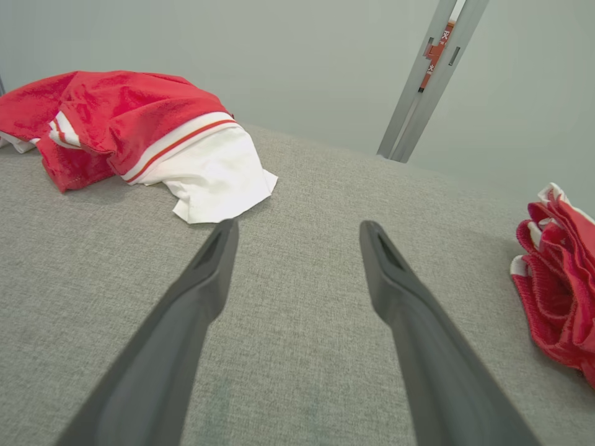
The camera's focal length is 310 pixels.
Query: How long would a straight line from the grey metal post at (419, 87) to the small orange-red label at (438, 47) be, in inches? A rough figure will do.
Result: about 3 in
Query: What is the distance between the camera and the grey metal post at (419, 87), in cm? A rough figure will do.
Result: about 63 cm
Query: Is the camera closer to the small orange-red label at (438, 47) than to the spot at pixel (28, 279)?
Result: nope
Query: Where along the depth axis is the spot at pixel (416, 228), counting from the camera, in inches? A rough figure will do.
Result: about 11 in
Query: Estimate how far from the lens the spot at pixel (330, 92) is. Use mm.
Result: about 662 mm
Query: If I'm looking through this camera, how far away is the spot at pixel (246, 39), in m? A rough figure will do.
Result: about 0.61 m
